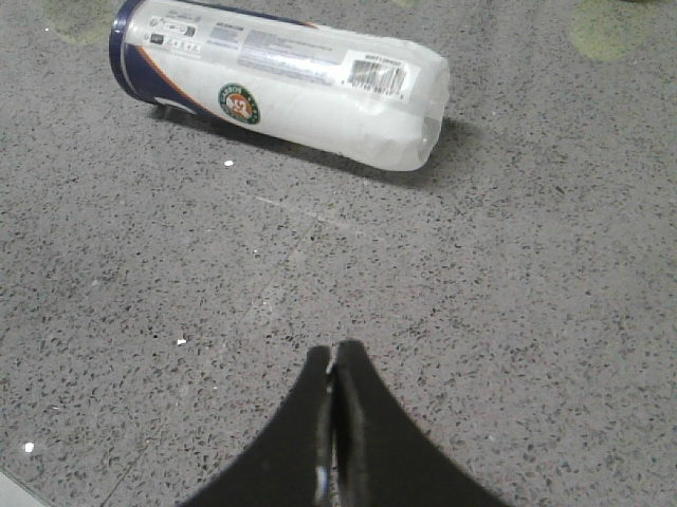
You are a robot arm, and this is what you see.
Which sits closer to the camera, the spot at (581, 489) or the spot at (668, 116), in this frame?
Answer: spot at (581, 489)
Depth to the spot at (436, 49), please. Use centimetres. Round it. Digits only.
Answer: 42
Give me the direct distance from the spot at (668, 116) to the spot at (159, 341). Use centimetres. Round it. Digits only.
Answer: 35
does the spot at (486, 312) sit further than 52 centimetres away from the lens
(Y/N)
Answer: N
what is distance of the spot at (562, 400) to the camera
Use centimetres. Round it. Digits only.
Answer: 24
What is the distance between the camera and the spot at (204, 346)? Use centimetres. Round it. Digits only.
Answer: 26
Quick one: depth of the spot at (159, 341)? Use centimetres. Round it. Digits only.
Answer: 27
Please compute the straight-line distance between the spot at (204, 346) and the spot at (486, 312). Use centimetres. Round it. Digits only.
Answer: 14
